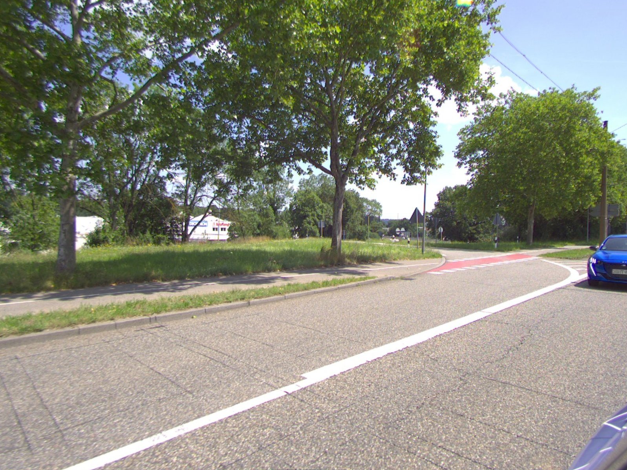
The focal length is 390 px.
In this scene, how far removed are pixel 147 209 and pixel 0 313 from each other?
40083 millimetres

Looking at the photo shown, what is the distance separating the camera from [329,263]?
1532cm

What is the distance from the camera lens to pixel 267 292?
822 cm

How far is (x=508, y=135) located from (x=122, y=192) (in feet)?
117

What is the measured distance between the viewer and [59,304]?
683 cm

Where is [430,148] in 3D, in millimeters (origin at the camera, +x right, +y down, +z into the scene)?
(5641, -4017, 19034)

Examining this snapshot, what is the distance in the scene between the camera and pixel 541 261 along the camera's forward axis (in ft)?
64.7

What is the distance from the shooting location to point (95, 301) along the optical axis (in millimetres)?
7061

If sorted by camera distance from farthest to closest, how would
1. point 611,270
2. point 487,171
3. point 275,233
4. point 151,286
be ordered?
point 275,233 → point 487,171 → point 611,270 → point 151,286

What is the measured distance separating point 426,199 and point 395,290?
14238 millimetres

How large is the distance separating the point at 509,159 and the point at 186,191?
31139mm

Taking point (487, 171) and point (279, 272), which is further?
point (487, 171)

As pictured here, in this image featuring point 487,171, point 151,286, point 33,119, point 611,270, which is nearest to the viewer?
point 33,119

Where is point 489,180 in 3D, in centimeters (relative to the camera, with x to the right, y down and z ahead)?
(1660, -500, 3730)

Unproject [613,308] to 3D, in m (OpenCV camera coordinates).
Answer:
(5.84, 1.37, 7.78)

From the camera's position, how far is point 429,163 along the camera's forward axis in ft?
62.4

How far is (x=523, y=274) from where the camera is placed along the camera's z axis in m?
13.5

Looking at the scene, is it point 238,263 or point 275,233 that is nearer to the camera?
point 238,263

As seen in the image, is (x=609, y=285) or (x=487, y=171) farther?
(x=487, y=171)

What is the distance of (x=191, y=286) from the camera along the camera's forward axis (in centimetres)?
931

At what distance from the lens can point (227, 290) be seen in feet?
27.3

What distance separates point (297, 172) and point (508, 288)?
13544mm

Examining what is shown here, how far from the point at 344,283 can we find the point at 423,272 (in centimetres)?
523
